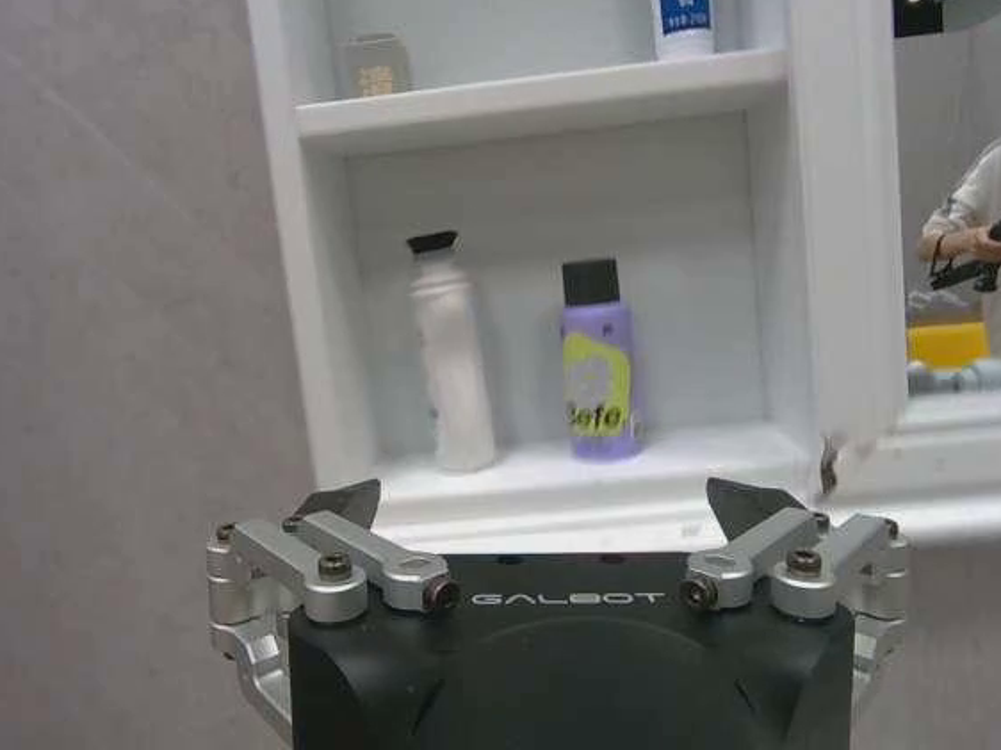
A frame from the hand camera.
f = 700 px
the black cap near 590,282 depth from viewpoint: 41.3cm
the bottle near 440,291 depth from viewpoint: 41.9cm
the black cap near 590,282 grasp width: 3.2cm
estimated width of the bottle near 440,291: 3.5cm
